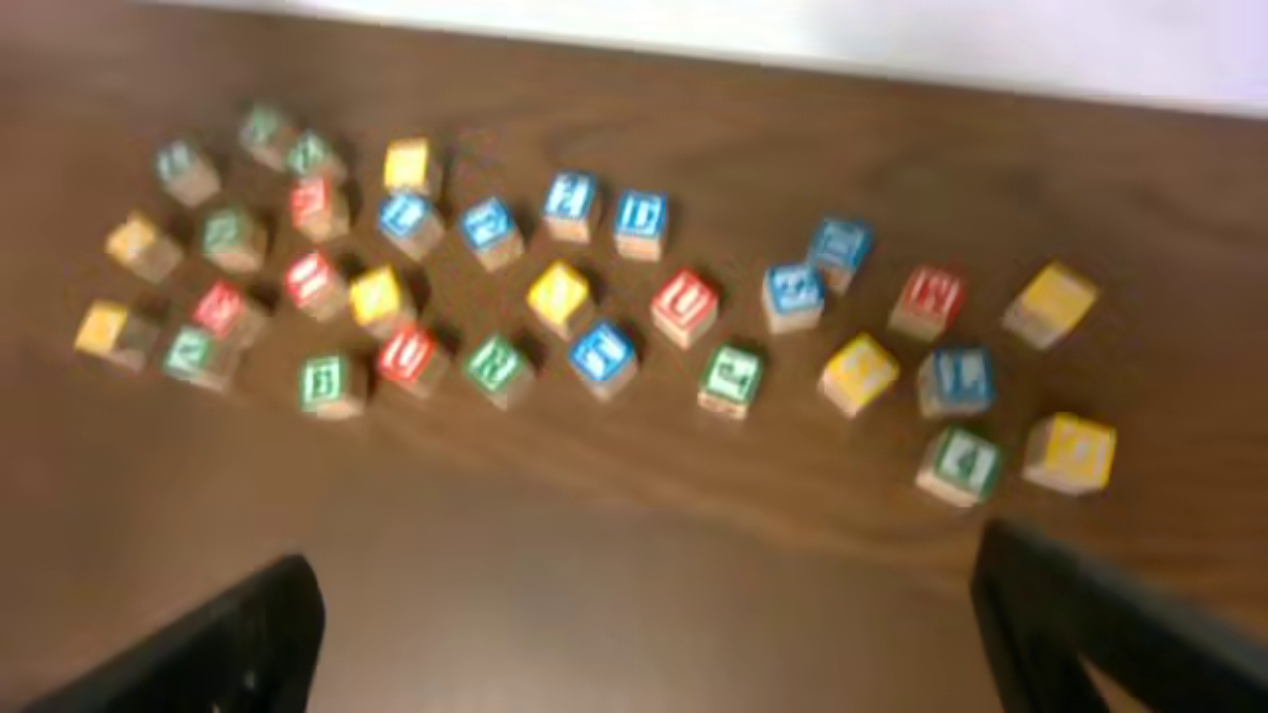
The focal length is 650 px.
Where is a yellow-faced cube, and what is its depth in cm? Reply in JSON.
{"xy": [860, 373], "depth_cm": 36.9}
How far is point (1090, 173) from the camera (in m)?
0.428
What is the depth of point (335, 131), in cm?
52.5
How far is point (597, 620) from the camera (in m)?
0.369
